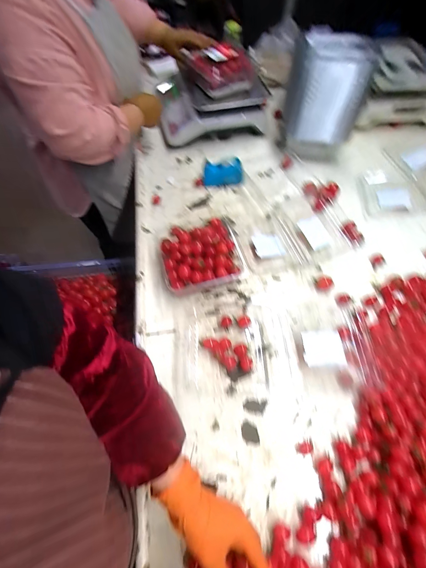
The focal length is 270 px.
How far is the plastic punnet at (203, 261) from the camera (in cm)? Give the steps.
Opposite edges: (161, 267), (239, 246)
Real span: about 17.9 cm
Apparent span = sqrt((239 - 161)^2 + (267 - 246)^2) = 81 px
Depth = focal length * real span / apparent span = 270 * 17.9 / 81 = 59.7 cm
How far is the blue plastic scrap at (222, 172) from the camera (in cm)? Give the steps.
Opposite edges: (203, 172), (243, 172)
Real span: about 11.0 cm
Apparent span = 243 - 203 = 40 px
Depth = focal length * real span / apparent span = 270 * 11.0 / 40 = 74.2 cm
